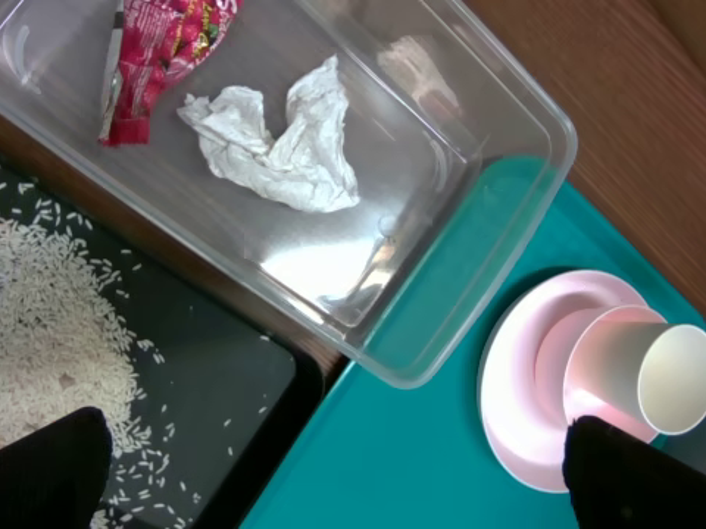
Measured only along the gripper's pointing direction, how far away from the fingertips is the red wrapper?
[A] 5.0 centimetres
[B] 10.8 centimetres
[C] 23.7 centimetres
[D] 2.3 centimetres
[C] 23.7 centimetres
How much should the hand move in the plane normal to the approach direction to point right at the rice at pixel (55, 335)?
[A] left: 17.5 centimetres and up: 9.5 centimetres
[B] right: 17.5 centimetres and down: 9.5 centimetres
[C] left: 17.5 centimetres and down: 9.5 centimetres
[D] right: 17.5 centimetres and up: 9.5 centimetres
[C] left: 17.5 centimetres and down: 9.5 centimetres
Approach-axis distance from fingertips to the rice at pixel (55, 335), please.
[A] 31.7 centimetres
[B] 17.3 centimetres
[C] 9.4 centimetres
[B] 17.3 centimetres
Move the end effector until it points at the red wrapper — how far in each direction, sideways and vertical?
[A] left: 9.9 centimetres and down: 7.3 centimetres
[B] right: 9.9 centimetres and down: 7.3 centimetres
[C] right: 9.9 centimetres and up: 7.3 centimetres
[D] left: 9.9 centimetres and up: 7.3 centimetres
[D] left: 9.9 centimetres and up: 7.3 centimetres
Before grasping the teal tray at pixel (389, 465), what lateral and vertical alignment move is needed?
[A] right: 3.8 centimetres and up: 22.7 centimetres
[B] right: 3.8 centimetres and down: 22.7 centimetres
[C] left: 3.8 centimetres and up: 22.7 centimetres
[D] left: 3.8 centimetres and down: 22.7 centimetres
[B] right: 3.8 centimetres and down: 22.7 centimetres
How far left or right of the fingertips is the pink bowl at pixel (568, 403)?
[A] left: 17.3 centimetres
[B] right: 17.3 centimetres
[B] right: 17.3 centimetres
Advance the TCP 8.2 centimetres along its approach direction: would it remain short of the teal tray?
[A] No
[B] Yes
[B] Yes
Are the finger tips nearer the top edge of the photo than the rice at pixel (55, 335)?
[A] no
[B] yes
[A] no
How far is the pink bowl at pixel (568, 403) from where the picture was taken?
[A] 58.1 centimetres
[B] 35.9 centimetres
[B] 35.9 centimetres
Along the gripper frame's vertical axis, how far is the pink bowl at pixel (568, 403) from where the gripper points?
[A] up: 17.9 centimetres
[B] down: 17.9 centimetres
[B] down: 17.9 centimetres
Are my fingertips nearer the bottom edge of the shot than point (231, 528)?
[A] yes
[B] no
[B] no
